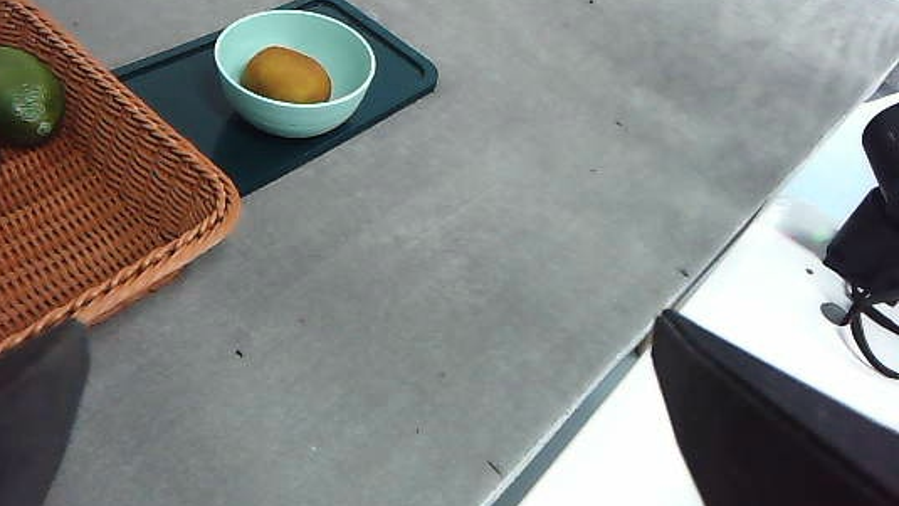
1. How much farther forward along the tool axis is the green fruit near [15, 88] than the fingertips, in centimetres?
About 37.4 cm along the axis.
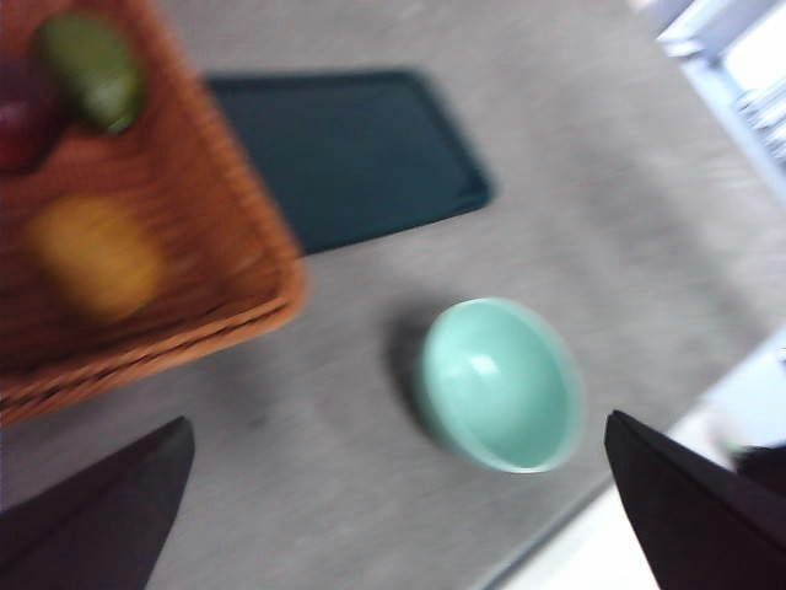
2. How much farther forward along the tool axis is the green fruit than the fingertips, in centimetres?
About 24.9 cm along the axis.
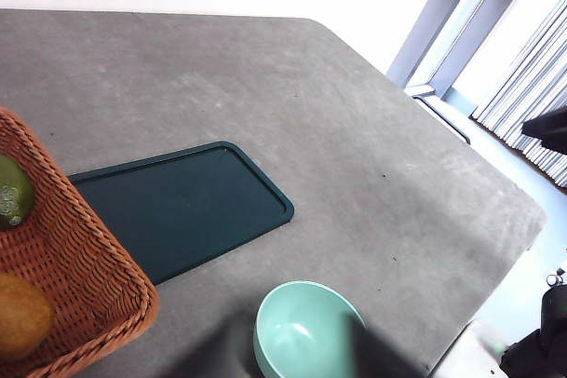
3. How much farther forward along the tool axis is the green fruit than the fingertips, in centimetres?
About 25.3 cm along the axis.
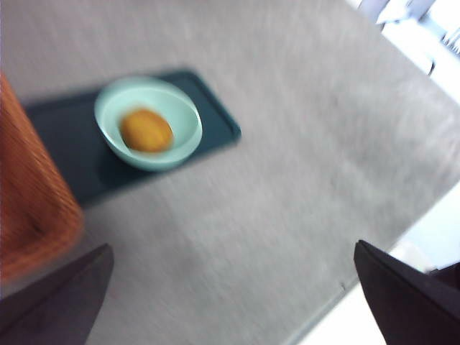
4. How much farther forward along the tool axis is the dark green tray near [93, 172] than the fingertips, in centimetres?
About 26.0 cm along the axis.
